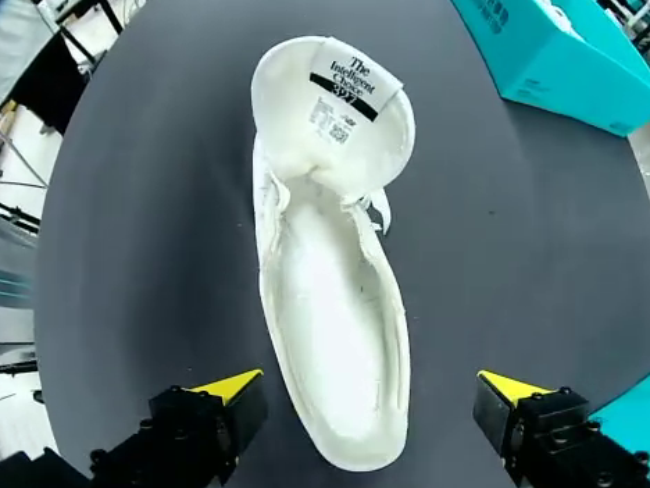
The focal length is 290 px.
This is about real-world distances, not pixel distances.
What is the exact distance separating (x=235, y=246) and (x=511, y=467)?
0.817ft

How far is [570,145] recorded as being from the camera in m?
0.279

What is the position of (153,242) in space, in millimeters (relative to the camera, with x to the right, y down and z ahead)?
(-174, -5, 258)

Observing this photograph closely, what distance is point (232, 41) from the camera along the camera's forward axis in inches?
12.88

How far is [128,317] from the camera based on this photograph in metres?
0.241

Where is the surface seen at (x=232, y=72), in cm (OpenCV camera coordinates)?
(-12.3, -21.3, 30.8)

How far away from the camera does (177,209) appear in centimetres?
26.5

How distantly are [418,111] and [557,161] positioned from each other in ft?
0.629

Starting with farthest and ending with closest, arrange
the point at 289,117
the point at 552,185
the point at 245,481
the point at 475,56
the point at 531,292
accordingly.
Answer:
the point at 475,56 > the point at 552,185 > the point at 531,292 > the point at 245,481 > the point at 289,117

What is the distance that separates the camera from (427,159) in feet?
0.886

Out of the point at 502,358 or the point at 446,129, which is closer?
the point at 502,358

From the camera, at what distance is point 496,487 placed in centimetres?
18.5

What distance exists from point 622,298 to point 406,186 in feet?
1.090

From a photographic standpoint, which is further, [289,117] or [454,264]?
[454,264]

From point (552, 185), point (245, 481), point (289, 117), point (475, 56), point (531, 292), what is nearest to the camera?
point (289, 117)

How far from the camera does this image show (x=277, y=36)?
324 mm

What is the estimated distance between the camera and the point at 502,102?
29.2cm

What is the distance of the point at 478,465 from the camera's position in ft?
0.639

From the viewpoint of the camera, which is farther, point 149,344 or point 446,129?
point 446,129

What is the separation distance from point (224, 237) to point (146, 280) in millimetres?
95

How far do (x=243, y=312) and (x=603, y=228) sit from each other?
0.434m

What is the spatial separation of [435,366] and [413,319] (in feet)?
0.155

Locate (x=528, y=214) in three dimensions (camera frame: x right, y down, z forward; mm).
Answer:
(213, -36, 254)
